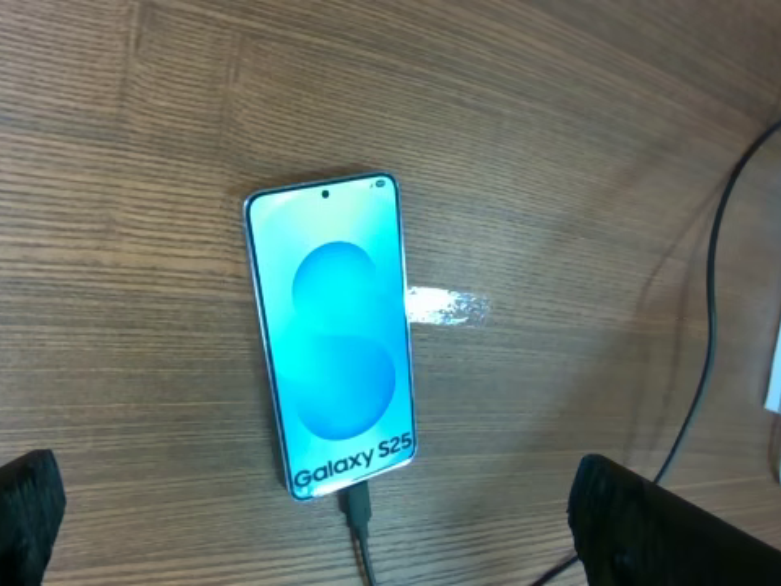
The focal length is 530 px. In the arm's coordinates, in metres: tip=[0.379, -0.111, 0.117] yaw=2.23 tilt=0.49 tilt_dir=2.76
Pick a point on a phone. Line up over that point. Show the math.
Phone: at (326, 227)
Going straight down, the gripper lands at: (184, 314)
Error right in the image ≈ 0.059 m
Error up in the image ≈ 0.034 m
Image right, in the arm's axes = (cos(yaw), sin(yaw)) = (cos(2.23), sin(2.23)) = (-0.612, 0.790)
Image up, in the arm's axes = (-sin(yaw), cos(yaw)) = (-0.790, -0.612)
Move = error right × image right + error up × image up = 0.059 × (-0.612, 0.790) + 0.034 × (-0.790, -0.612) = (-0.063, 0.026) m
Goal = tip + move = (0.379, -0.111) + (-0.063, 0.026) = (0.316, -0.085) m
Length of the move = √((-0.063)² + 0.026²) = 0.068 m
Lined up before moving (within 0.02 m)? 0.068 ≥ 0.02, so no
